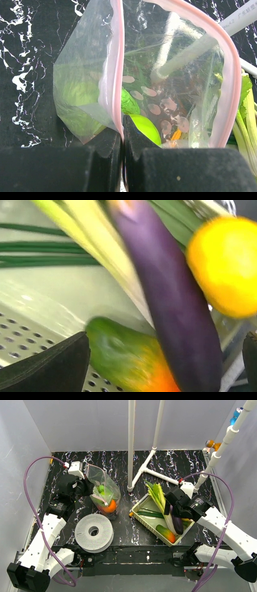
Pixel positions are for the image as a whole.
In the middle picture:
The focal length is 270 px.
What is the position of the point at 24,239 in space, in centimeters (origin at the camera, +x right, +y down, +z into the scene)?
(-10.8, -5.9, 30.3)

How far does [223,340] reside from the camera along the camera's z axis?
0.263 metres

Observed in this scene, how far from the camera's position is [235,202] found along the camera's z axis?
0.276 m

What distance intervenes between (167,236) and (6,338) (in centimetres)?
18.4

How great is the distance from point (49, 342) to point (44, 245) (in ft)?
0.339

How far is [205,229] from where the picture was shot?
17.6 centimetres

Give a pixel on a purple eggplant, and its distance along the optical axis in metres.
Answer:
(172, 295), 0.195 metres

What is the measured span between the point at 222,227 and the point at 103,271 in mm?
161

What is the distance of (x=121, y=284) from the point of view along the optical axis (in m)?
0.245

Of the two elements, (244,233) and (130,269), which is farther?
(130,269)

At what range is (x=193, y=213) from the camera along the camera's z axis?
23.0 cm

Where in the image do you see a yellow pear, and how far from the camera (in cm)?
[243,264], 16.0 cm

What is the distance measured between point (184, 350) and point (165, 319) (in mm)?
28

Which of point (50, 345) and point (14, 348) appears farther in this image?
point (50, 345)

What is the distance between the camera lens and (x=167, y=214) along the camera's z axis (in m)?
0.226

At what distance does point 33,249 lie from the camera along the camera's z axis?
29.9 cm

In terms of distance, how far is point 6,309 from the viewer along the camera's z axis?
0.314 meters

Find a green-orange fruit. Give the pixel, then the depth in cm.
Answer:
(132,359), 26.4 cm

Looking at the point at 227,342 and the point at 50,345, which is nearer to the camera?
the point at 227,342

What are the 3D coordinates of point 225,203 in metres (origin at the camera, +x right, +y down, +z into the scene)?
(0.104, -0.100, 0.277)
